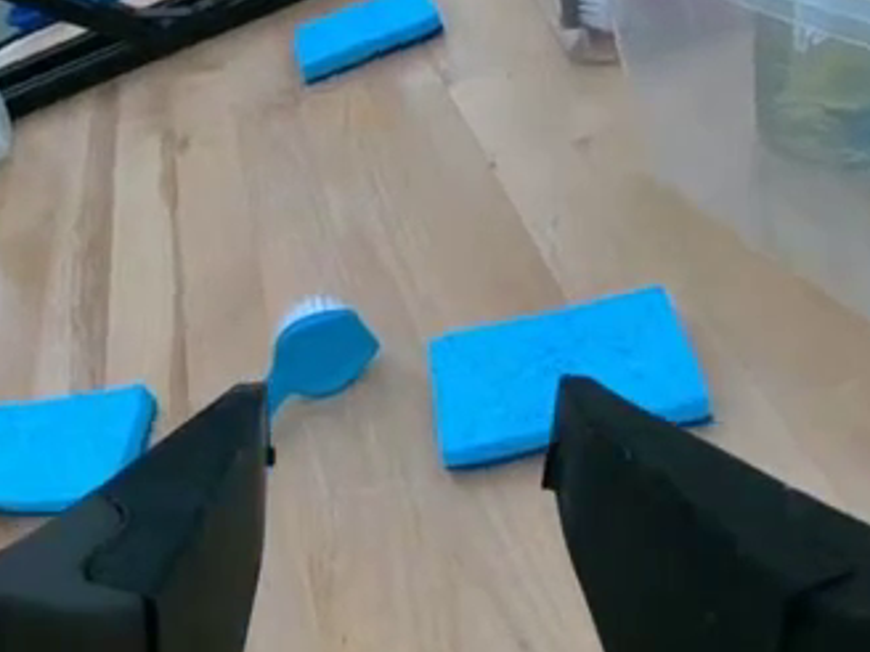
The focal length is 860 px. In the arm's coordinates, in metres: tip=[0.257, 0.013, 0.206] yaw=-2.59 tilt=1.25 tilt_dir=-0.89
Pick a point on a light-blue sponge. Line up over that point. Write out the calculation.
Light-blue sponge: at (614, 340)
Going straight down, the gripper lands: below the picture
Offset right in the picture: about 0.041 m
Offset up in the picture: about 0.175 m
Picture right, in the arm's axes = (cos(yaw), sin(yaw)) = (cos(-2.59), sin(-2.59)) = (-0.852, -0.524)
Picture up, in the arm's axes = (-sin(yaw), cos(yaw)) = (0.524, -0.852)
Move = offset right * picture right + offset up * picture up = 0.041 * (-0.852, -0.524) + 0.175 * (0.524, -0.852) = (0.057, -0.171) m
Target = tip + move = (0.257, 0.013) + (0.057, -0.171) = (0.314, -0.158) m
Distance to move = sqrt(0.057^2 + (-0.171)^2) = 0.180 m
Already lined up (within 0.02 m)? 0.180 >= 0.02, so no
